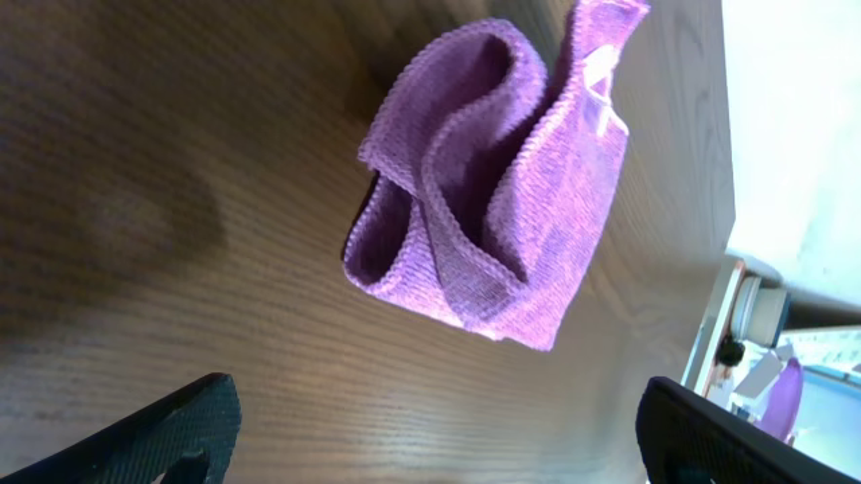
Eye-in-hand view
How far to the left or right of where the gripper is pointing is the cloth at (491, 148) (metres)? Looks like 0.019 metres to the right.
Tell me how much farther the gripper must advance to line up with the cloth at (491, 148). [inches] I'd say 2.6 inches.
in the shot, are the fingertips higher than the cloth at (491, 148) No.
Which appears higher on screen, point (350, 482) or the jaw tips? In the photo, the jaw tips appear higher than point (350, 482).
